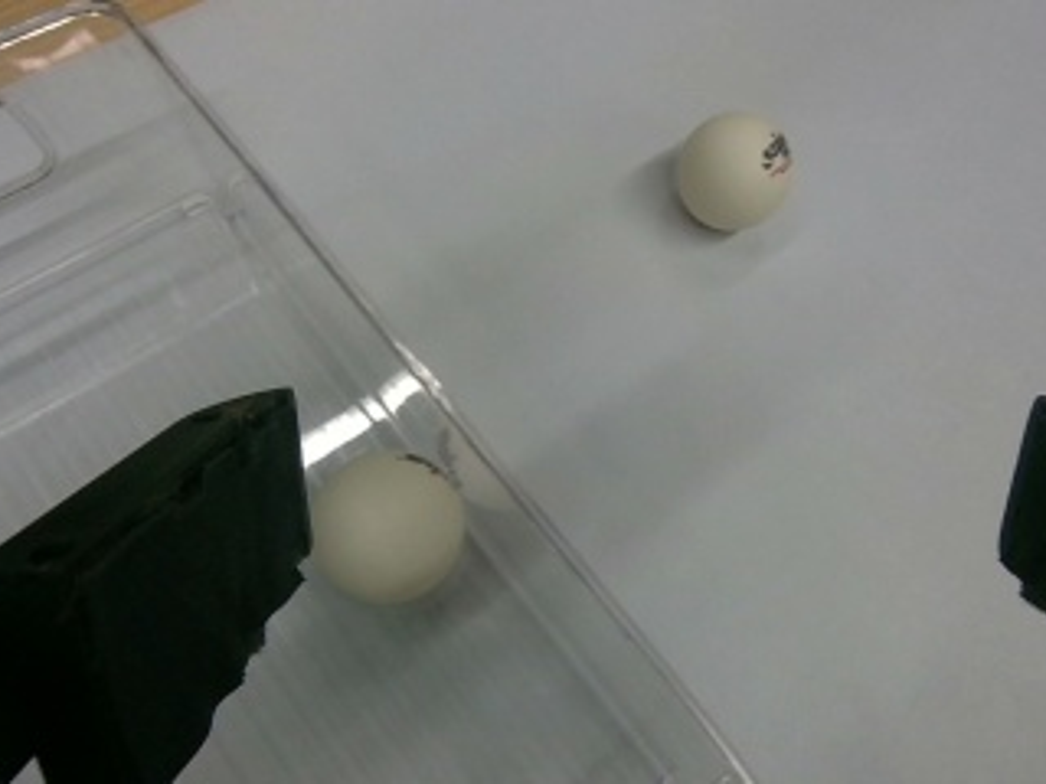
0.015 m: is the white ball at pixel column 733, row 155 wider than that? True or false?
true
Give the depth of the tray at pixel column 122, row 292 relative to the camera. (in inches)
Depth: 8.8 in.
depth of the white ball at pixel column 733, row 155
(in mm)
It's 230 mm away.
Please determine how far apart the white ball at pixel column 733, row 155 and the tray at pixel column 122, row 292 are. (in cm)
roughly 20.1 cm
